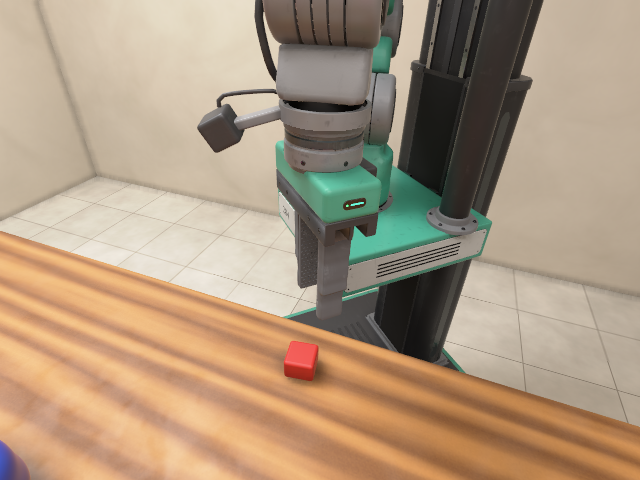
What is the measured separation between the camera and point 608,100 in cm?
134.3

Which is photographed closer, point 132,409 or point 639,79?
point 132,409

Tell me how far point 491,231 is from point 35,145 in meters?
2.57

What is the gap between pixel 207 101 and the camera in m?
1.94

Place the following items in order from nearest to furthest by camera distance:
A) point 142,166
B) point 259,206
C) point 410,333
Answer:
1. point 410,333
2. point 259,206
3. point 142,166

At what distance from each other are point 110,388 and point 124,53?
6.900 feet

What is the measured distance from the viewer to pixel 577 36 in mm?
1281

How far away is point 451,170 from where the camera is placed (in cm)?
59.9

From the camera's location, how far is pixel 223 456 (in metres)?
0.36

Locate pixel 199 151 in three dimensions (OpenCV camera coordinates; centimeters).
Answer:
(-70.2, -51.6, 213.8)

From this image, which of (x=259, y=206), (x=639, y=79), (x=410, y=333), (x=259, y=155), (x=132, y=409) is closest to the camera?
(x=132, y=409)

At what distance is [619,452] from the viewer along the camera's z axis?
37.7 cm

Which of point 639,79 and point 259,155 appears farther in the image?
point 259,155

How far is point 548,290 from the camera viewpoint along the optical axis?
5.573ft

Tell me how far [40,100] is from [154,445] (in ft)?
8.14

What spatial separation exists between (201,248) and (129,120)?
0.98 metres

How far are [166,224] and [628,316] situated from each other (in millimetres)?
2288

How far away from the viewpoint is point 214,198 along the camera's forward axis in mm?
2290

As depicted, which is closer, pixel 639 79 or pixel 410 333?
pixel 410 333

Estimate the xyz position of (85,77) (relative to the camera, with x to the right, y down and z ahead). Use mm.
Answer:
(-1374, -952, 2150)

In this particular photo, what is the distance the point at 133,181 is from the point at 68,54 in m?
0.79

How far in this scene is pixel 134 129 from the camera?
2226 mm

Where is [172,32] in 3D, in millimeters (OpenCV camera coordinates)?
(-727, -1023, 1809)
